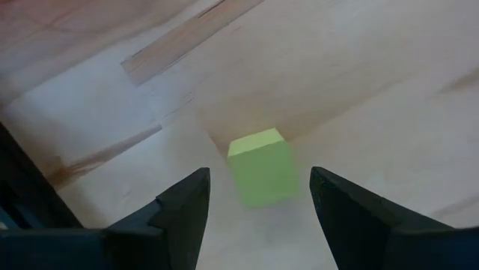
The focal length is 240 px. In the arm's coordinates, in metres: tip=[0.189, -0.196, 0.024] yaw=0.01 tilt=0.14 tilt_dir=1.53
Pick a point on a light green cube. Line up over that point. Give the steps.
Light green cube: pixel (261, 166)
Spot straight below the gripper: (261, 172)
Offset right in the image ≈ 0.000 m
Offset up in the image ≈ 0.003 m
Image right, in the arm's axes = (cos(yaw), sin(yaw)) = (cos(0.01), sin(0.01)) = (1.000, 0.010)
Image up, in the arm's axes = (-sin(yaw), cos(yaw)) = (-0.010, 1.000)
Move = offset right × image right + offset up × image up = 0.000 × (1.000, 0.010) + 0.003 × (-0.010, 1.000) = (0.000, 0.003) m
Goal = tip + move = (0.189, -0.196) + (0.000, 0.003) = (0.189, -0.193) m
Length of the move = √(0.000² + 0.003²) = 0.003 m
Lined up already (within 0.02 m)? 0.003 < 0.02, so yes
